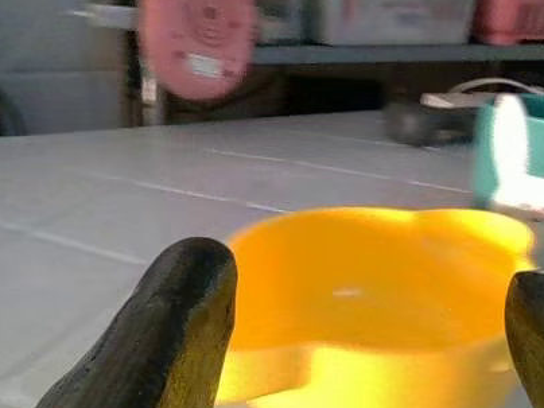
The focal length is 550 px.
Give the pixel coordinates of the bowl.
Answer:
(373, 325)

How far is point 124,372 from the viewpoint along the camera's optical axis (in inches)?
2.50

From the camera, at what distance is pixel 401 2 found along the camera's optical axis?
70.1 centimetres

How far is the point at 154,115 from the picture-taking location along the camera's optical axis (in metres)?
0.675

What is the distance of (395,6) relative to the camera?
2.292ft

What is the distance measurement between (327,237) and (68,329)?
0.421 feet

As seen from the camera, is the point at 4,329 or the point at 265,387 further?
the point at 4,329

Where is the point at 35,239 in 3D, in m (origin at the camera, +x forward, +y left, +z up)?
(0.361, 0.147, -0.023)

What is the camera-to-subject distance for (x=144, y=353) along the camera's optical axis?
0.217ft

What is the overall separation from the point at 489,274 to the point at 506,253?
0.034 feet

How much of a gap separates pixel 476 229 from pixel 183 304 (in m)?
0.174

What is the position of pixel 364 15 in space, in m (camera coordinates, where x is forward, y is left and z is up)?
(0.692, -0.116, 0.236)

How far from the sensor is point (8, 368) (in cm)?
23.4

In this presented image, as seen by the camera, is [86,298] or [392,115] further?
[392,115]

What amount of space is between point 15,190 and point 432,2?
0.550 m

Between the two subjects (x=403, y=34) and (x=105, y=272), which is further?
(x=403, y=34)

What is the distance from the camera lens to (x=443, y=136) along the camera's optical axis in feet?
1.939

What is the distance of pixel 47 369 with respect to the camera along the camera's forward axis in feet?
0.760
